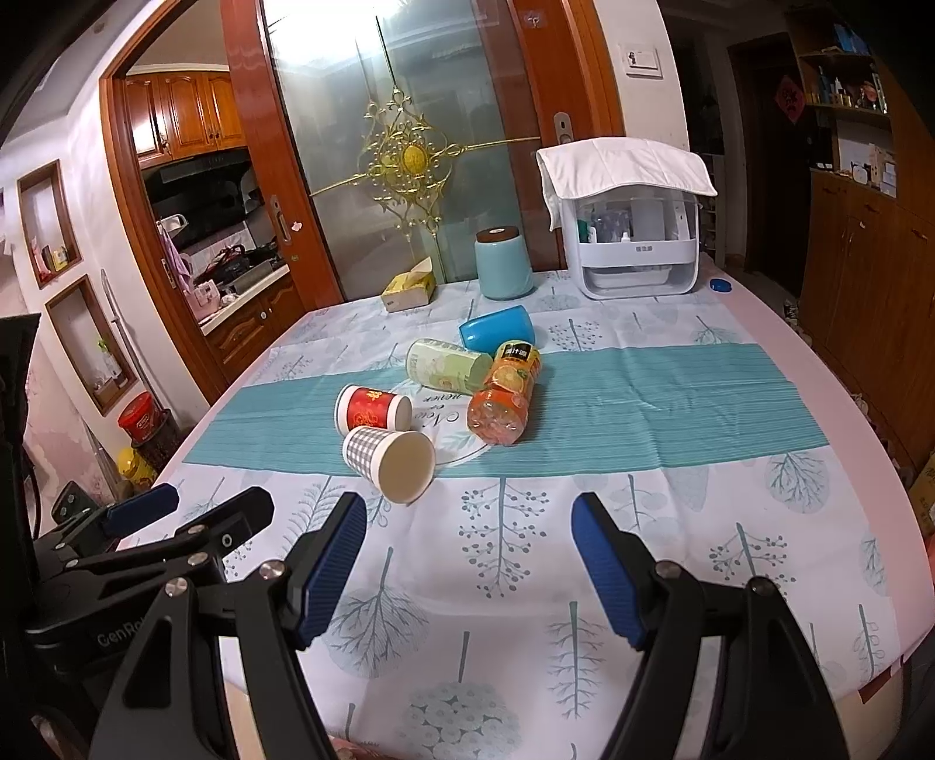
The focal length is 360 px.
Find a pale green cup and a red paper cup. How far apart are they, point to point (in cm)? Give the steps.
Pale green cup: pixel (447, 365), depth ≈ 44.9 cm
Red paper cup: pixel (371, 410), depth ≈ 40.2 cm
Offset in the image plane ≈ 10.2 cm
Depth offset = 44.9 - 40.2 = 4.7 cm
Straight-line distance = √(offset in the image plane² + depth offset²) = √(10.2² + 4.7²) = 11.2 cm
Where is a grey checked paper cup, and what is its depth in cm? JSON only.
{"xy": [389, 457], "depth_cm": 32.2}
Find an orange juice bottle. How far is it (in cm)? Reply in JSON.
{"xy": [505, 394], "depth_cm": 36.4}
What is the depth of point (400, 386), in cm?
52.8
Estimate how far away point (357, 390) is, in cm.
42.0
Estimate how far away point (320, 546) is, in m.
0.087
